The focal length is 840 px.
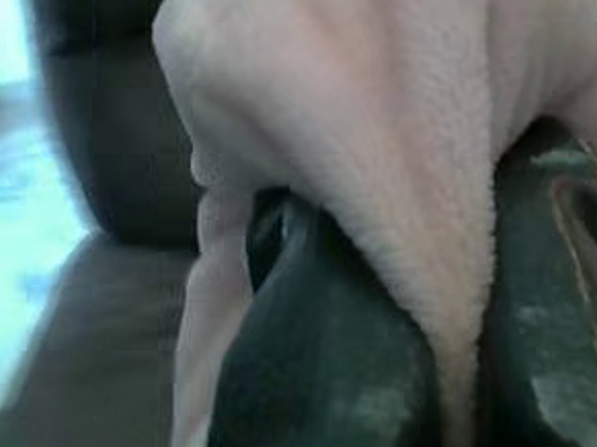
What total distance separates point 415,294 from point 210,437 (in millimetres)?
17

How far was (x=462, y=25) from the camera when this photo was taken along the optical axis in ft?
0.226

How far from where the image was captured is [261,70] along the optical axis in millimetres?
70

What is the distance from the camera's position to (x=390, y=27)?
68 millimetres

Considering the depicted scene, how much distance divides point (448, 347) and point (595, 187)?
2.3cm

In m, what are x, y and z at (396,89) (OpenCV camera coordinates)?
(0.008, -0.011, 0.066)

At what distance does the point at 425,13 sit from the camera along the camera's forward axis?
6.9 cm

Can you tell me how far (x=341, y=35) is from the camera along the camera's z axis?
0.226 ft

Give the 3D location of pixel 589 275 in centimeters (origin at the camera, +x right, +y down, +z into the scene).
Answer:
(2.1, 0.4, 6.0)

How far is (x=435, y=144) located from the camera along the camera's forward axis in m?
0.065

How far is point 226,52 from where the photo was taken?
7.2 cm

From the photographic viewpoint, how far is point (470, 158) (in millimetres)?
65

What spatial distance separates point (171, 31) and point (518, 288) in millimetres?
41

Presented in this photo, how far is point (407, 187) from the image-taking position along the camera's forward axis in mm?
63

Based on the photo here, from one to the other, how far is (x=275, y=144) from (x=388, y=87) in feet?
0.036

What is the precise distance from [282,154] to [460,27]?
0.019 meters

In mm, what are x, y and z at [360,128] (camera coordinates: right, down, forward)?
(5, -8, 65)
